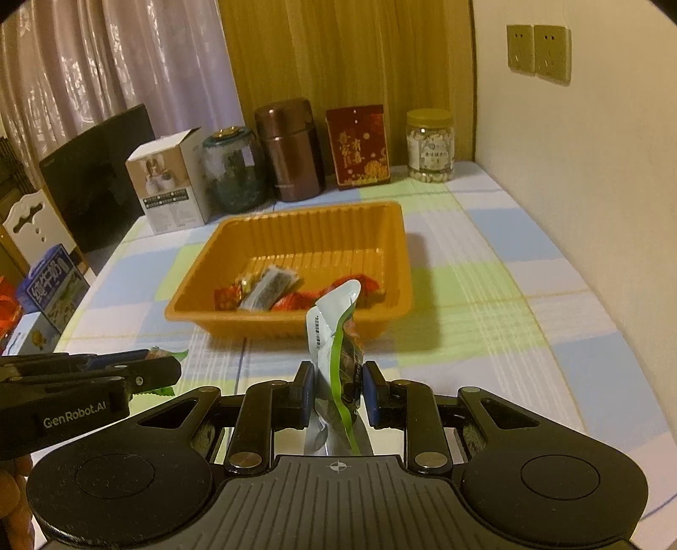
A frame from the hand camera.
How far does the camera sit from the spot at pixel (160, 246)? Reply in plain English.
The depth is 56.8 centimetres.
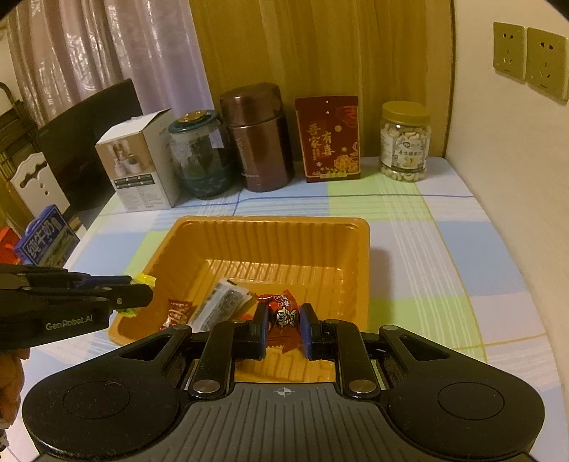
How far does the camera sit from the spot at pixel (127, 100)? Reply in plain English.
The depth is 70.7 centimetres.
